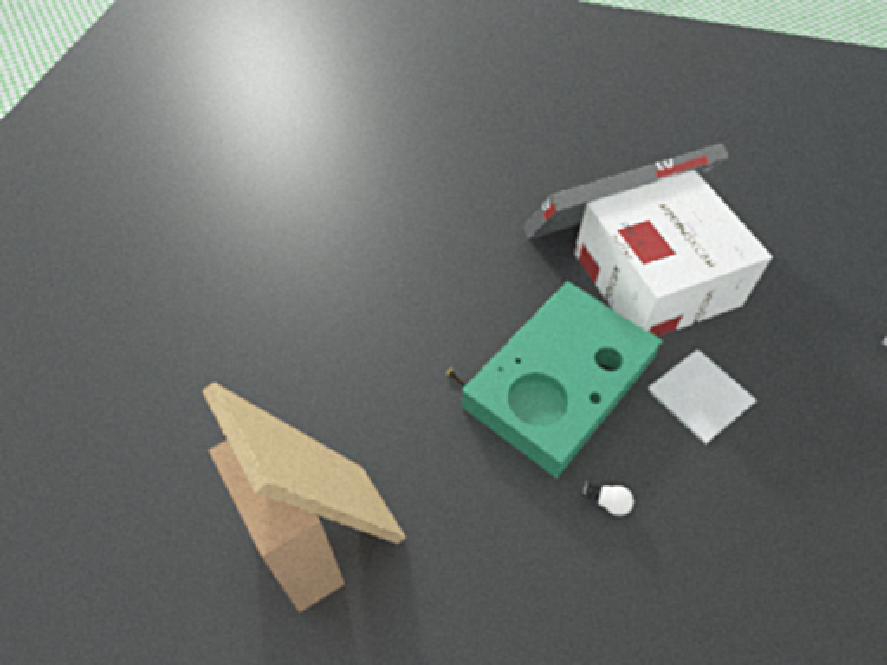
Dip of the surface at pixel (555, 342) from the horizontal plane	0°
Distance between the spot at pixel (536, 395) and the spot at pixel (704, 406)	13 cm
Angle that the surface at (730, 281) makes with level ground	89°
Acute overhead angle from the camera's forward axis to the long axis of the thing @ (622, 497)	71°
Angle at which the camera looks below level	56°
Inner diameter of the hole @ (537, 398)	4 cm
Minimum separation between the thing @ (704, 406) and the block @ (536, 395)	1 cm
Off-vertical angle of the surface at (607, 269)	0°
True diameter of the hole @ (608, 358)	2 cm
